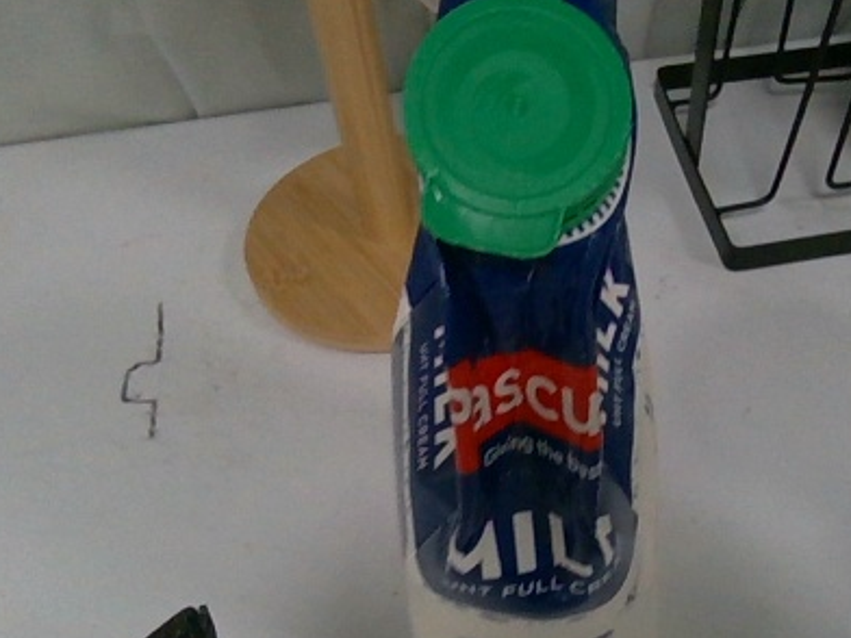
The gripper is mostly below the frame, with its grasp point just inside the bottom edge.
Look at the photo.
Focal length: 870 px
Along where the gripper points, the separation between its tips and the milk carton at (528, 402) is 4.0 centimeters.
